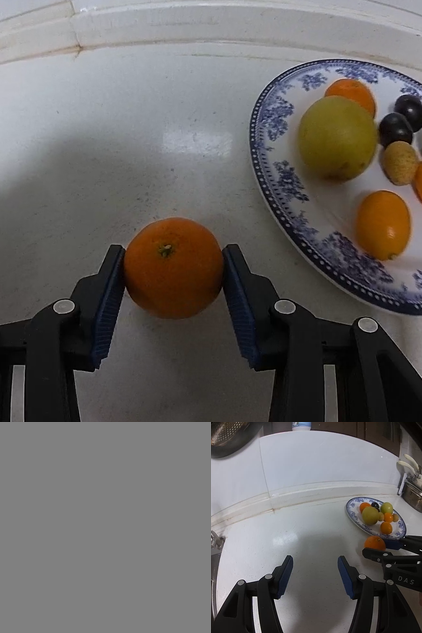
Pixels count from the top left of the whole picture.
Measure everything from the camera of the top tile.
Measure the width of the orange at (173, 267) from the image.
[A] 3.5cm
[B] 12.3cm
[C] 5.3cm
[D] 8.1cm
[A] 3.5cm
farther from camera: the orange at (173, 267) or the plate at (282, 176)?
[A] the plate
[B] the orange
[A] the plate
